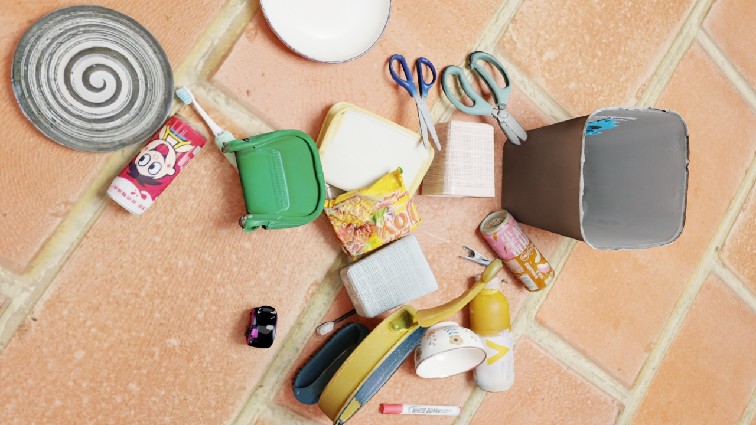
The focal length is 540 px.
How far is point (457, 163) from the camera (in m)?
0.789
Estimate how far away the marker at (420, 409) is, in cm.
88.4
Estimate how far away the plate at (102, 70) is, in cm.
67.0
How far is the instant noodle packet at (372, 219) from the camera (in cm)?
77.8
